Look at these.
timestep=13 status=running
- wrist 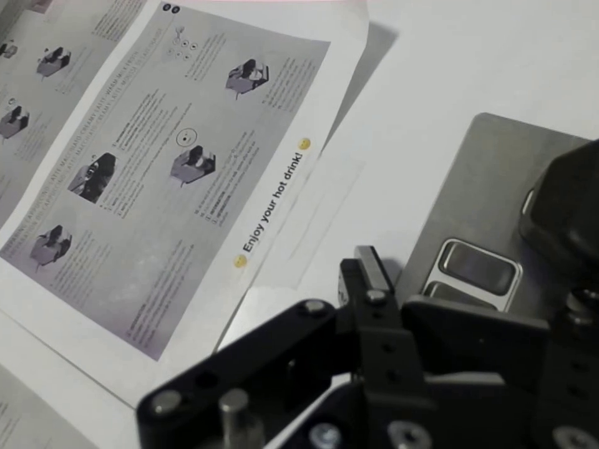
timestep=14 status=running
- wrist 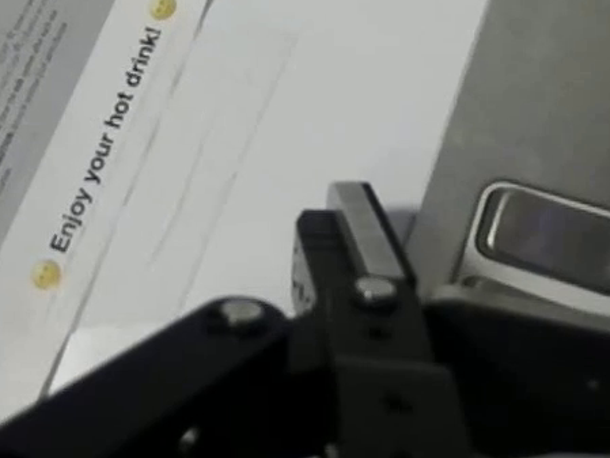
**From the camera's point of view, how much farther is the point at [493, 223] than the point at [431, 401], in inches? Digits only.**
3.1

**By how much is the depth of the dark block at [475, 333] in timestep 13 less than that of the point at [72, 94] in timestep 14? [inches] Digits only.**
2.9

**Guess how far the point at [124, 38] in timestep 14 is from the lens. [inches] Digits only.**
7.8

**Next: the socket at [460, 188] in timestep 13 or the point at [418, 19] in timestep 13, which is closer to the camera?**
socket at [460, 188] in timestep 13

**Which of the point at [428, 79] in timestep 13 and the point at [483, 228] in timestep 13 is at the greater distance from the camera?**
point at [428, 79] in timestep 13

